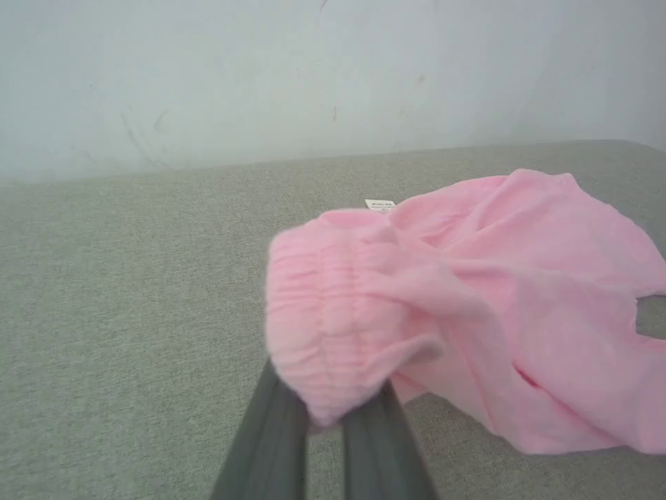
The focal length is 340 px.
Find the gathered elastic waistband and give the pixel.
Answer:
[326, 333]

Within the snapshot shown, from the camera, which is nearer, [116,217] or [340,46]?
[116,217]

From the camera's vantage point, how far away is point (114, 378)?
182mm

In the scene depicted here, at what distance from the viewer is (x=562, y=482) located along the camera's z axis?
17.2 centimetres

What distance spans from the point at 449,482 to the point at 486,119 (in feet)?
1.886

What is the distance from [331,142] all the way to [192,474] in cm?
45.8

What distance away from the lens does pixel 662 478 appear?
0.177 m

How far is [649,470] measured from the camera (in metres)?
0.178

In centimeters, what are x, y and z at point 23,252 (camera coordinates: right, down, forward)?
(-22.3, 0.2, 24.3)

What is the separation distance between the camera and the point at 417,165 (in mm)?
390

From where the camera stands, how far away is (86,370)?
184 mm

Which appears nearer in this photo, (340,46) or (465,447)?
(465,447)

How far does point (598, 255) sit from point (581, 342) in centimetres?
11.3

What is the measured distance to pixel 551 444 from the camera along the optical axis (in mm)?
177

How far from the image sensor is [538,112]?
0.607 meters

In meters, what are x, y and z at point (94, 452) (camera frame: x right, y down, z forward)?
(-0.110, 0.094, 0.158)

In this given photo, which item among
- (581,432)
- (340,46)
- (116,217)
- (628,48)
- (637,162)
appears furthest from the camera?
(628,48)

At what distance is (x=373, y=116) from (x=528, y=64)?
0.263 metres
